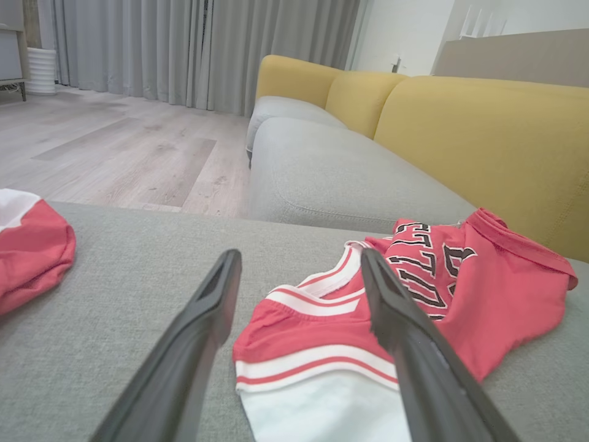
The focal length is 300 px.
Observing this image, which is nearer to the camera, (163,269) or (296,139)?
(163,269)

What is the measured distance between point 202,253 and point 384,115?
145.4 centimetres

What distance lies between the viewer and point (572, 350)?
0.823 ft

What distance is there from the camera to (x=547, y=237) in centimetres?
64.2

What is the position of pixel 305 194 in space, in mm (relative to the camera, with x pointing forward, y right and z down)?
(604, 22, -53)

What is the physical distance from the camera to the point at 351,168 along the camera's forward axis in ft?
2.468

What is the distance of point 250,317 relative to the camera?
221 millimetres

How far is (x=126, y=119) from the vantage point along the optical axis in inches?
90.12

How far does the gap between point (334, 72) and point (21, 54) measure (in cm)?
233.7

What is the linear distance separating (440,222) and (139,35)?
11.715ft

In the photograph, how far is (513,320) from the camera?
0.260 metres

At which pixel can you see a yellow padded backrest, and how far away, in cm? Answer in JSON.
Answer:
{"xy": [519, 154], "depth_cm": 72.2}

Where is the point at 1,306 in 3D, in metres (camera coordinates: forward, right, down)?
(0.175, -0.178, 0.052)

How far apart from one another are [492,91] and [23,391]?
113.1cm

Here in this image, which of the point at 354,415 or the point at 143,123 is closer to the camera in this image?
the point at 354,415

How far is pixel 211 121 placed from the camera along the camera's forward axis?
2.785m

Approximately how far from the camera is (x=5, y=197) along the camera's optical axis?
257mm

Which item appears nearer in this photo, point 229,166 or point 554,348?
point 554,348

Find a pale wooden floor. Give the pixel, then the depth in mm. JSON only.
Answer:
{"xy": [91, 141], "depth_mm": 1690}
